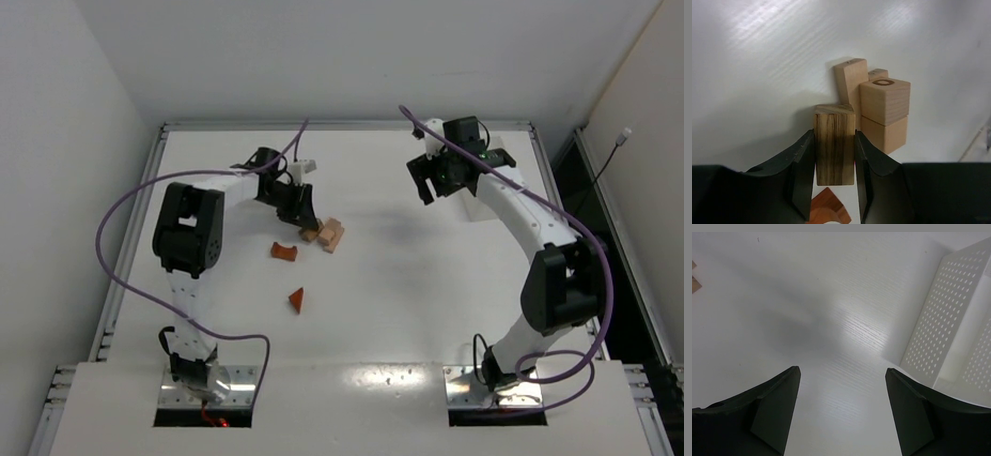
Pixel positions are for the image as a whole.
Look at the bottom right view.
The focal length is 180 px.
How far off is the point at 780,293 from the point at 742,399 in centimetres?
22.9

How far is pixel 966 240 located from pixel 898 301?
14.8 cm

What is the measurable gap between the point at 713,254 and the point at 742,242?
0.144ft

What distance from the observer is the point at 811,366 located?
1.006 feet

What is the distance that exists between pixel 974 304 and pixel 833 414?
0.316 meters

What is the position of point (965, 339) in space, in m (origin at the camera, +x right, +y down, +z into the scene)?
(0.218, -0.012, 0.328)

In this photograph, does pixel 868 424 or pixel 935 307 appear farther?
pixel 868 424

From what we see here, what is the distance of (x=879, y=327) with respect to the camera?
30.8 cm

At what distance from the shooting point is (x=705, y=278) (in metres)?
0.262

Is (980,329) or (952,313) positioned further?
(980,329)

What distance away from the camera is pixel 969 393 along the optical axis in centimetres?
30.7

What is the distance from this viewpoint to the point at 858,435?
1.128ft

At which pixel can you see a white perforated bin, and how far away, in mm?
[953, 320], 229 mm

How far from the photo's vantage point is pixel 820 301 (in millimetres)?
288

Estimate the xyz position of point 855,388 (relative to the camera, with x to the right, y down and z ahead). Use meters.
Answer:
(0.018, 0.074, 0.324)

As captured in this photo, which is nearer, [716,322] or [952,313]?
[952,313]

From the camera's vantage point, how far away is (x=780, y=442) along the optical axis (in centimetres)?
10.7

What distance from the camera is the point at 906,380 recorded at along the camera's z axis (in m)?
0.110
